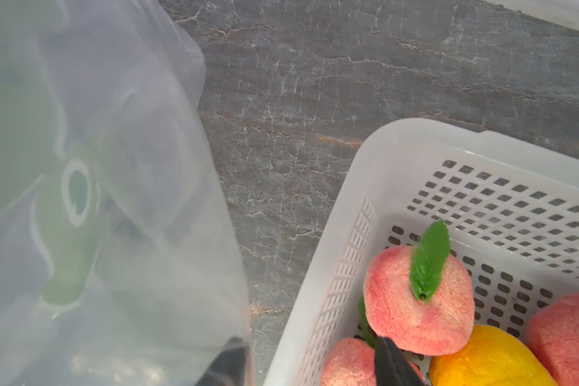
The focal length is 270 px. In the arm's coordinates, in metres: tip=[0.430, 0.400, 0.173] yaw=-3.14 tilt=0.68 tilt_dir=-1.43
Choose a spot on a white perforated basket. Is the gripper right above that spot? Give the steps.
White perforated basket: pixel (379, 146)
Where the gripper would land: (320, 323)
Offset right in the image: about 0.035 m
Offset up in the image: about 0.093 m
Image right, in the arm's axes = (cos(yaw), sin(yaw)) = (cos(-3.14), sin(-3.14)) = (-1.000, -0.002)
Image up, in the arm's axes = (-sin(yaw), cos(yaw)) = (0.002, -1.000)
Move = offset right * image right + offset up * image up = 0.035 * (-1.000, -0.002) + 0.093 * (0.002, -1.000) = (-0.035, -0.093) m
New position = tip + move = (0.430, 0.400) + (-0.035, -0.093) = (0.395, 0.307) m
Distance to move = sqrt((-0.035)^2 + (-0.093)^2) = 0.099 m
Lined up (within 0.02 m)? 0.099 >= 0.02, so no
